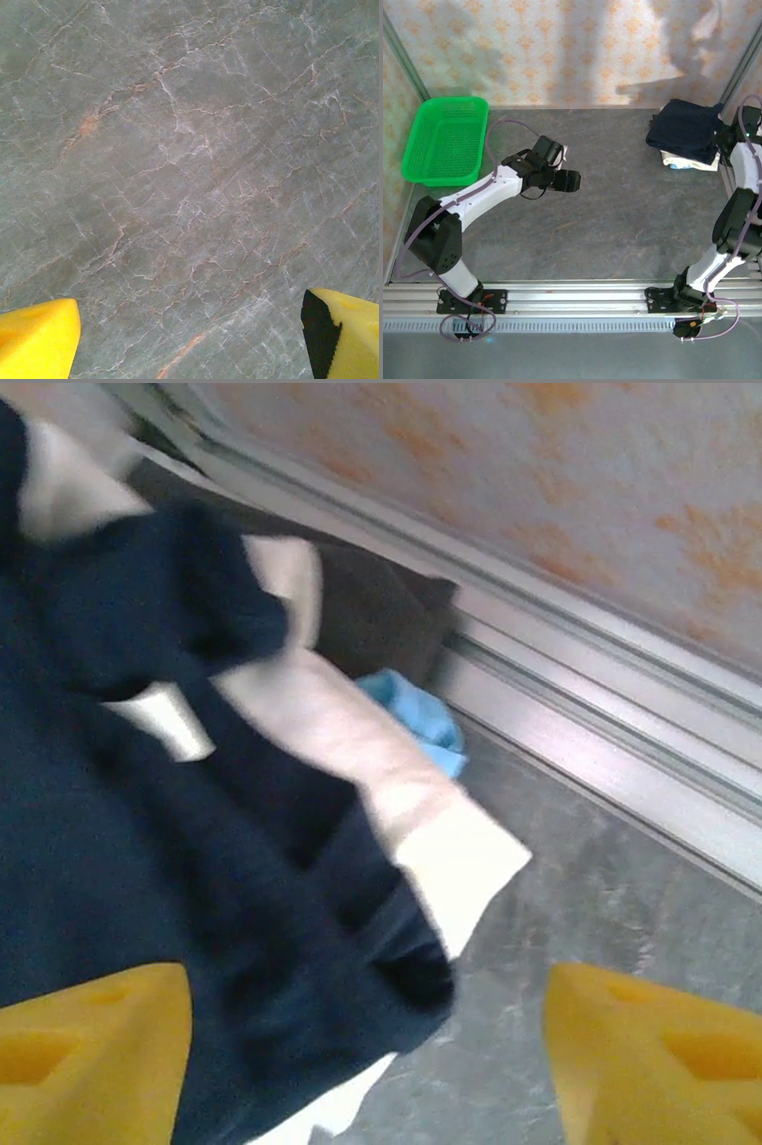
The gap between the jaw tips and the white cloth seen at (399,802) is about 9.4 centimetres.
